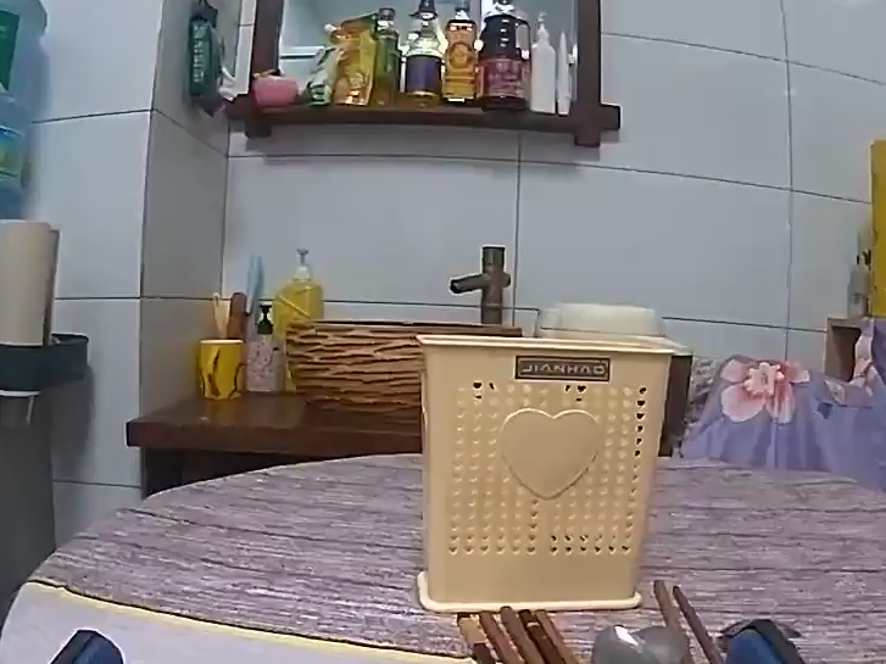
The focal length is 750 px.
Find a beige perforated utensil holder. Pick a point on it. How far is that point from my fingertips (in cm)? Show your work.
Where the fingertips would meet: at (423, 612), depth ≈ 13.1 cm
Beige perforated utensil holder: at (541, 433), depth ≈ 40.4 cm
Forward = object depth - fingertip depth = 40.4 - 13.1 = 27.3 cm
Right of the fingertips ≈ 6.4 cm
Down from the fingertips ≈ -2.6 cm
Distance = sqrt(forward^2 + right^2 + down^2) = sqrt(27.3^2 + 6.4^2 + (-2.6)^2) = 28.2 cm
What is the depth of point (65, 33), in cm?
102.2
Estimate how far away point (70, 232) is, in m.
1.071
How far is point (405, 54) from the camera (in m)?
1.332
